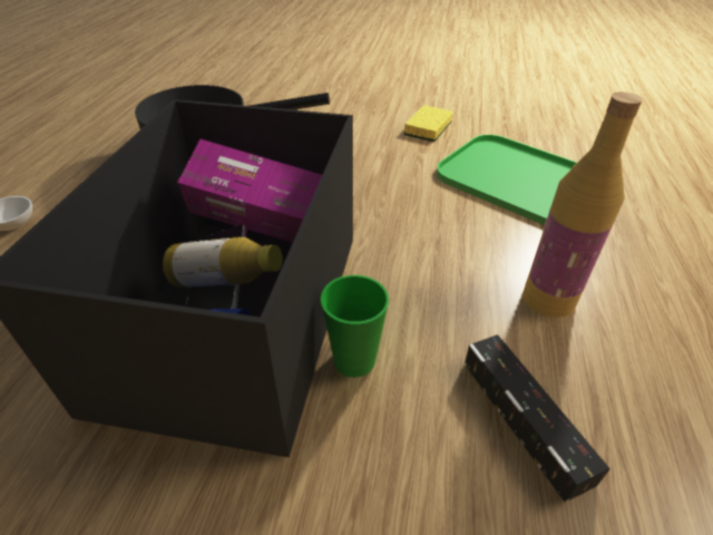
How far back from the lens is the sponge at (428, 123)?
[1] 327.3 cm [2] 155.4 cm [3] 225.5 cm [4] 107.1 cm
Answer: [4] 107.1 cm
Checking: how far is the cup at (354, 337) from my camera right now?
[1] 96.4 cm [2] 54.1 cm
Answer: [2] 54.1 cm
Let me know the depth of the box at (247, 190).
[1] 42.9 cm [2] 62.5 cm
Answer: [2] 62.5 cm
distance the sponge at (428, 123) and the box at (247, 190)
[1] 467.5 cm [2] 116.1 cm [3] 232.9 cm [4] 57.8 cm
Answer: [4] 57.8 cm
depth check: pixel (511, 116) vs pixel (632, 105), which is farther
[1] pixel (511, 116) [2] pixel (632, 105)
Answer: [1] pixel (511, 116)
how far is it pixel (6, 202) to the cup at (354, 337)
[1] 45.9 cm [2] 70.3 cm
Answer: [2] 70.3 cm
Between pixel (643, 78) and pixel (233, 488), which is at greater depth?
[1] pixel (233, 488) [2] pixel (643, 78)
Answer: [2] pixel (643, 78)
